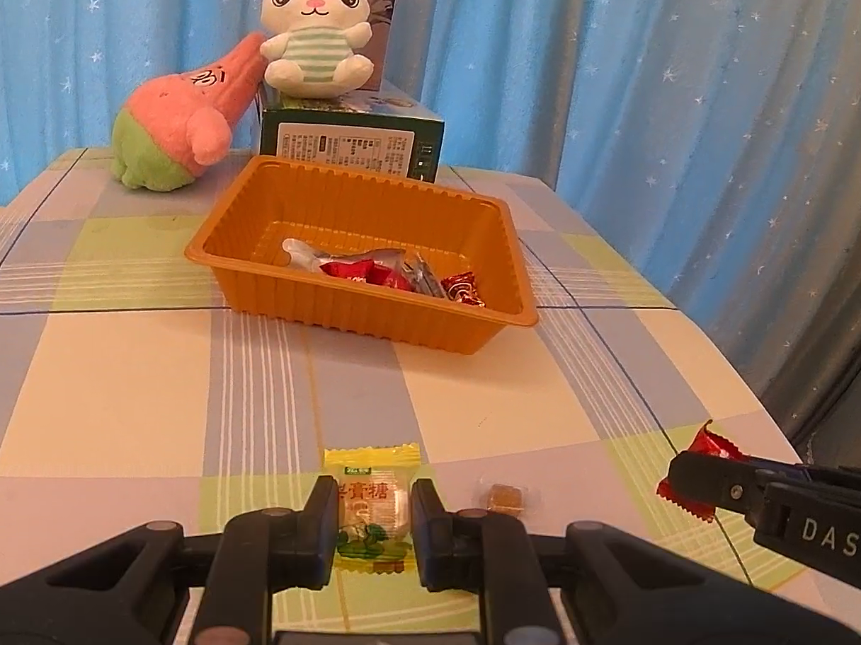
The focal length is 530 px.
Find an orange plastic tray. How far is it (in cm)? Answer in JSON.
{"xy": [342, 212], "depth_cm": 54.2}
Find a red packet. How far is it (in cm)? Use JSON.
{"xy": [708, 442], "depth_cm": 18.2}
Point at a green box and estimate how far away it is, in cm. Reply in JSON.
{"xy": [377, 132], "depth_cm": 54.4}
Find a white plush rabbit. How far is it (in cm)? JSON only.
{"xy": [314, 14], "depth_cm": 48.2}
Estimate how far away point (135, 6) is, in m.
0.691
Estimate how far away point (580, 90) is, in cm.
78.8
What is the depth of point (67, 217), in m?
0.513
